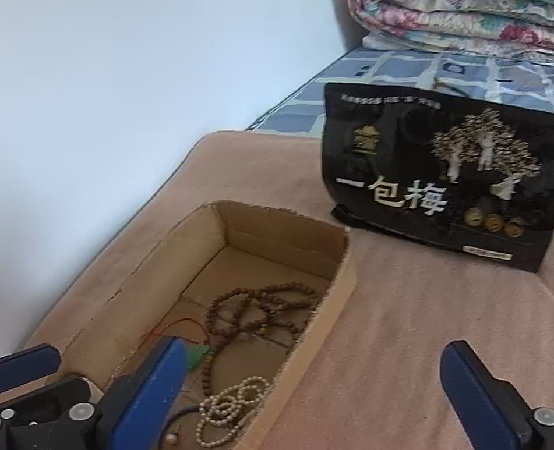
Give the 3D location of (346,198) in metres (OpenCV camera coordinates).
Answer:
(0.071, -0.027, 0.362)

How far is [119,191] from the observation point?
49.2cm

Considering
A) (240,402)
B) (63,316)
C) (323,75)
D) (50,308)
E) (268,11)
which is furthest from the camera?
(323,75)

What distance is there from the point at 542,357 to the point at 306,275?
227mm

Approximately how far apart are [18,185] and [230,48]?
0.450 m

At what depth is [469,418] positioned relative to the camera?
3.10 inches

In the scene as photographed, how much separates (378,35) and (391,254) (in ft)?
2.791

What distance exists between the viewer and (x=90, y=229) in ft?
1.500

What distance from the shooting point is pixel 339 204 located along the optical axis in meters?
0.388

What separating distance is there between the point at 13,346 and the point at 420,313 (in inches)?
19.22

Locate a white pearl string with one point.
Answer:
(231, 409)

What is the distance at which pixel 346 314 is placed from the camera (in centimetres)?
30.0

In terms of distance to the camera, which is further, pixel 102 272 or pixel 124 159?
pixel 124 159

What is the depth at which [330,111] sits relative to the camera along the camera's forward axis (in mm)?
339

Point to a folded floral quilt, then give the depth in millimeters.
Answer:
(476,5), 726 millimeters

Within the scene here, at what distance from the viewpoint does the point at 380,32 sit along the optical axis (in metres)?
0.909

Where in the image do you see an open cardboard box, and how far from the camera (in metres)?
(324,302), 0.242 metres

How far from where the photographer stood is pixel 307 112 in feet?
2.234

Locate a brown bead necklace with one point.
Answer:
(261, 308)

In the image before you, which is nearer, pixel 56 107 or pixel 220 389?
pixel 220 389

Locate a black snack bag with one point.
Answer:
(445,192)

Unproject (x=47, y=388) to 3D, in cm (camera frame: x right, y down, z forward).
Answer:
(-11.2, 7.5, 13.3)
